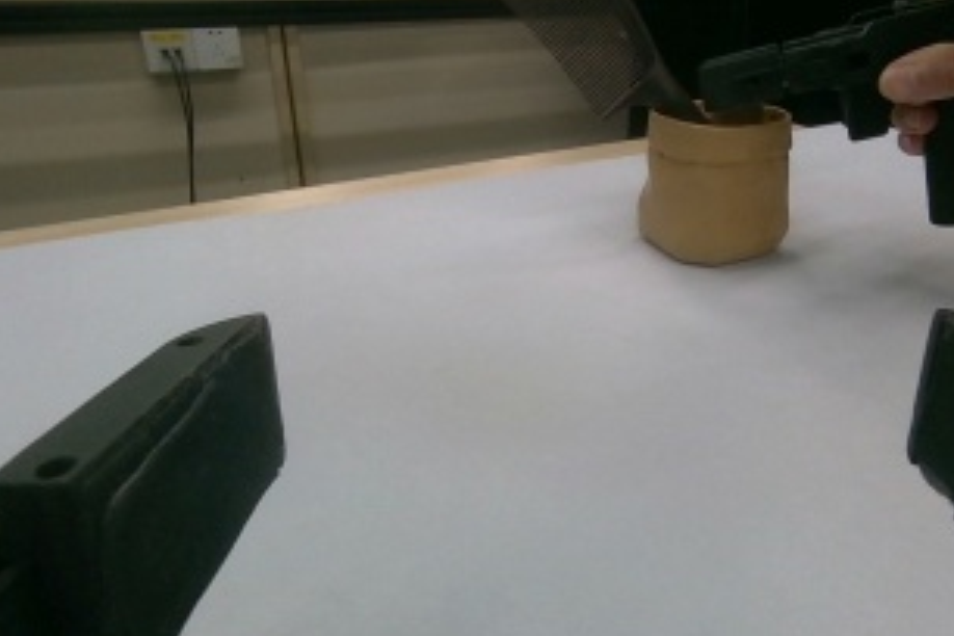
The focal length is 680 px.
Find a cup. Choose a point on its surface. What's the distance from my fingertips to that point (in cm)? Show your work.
Where the fingertips would meet: at (585, 341), depth ≈ 11.4 cm
Cup: at (712, 204), depth ≈ 35.7 cm
Ahead = object depth − fingertip depth = 35.7 − 11.4 = 24.3 cm
Right of the fingertips ≈ 8.8 cm
Down from the fingertips ≈ -5.6 cm
Total distance = √(ahead² + right² + down²) = √(24.3² + 8.8² + (-5.6)²) = 26.4 cm
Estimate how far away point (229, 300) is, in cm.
32.9
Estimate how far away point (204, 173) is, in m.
1.427
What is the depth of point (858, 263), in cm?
38.4
